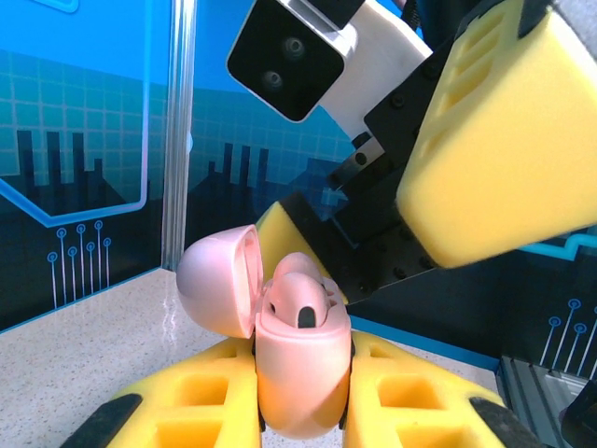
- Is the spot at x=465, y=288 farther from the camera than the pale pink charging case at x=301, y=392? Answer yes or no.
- Yes
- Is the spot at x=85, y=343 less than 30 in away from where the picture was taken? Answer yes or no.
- Yes
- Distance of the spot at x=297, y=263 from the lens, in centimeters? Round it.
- 9 cm
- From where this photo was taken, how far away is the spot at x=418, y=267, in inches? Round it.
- 6 in
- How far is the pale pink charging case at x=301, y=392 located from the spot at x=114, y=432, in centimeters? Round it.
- 3 cm
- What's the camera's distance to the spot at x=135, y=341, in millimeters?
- 560 mm
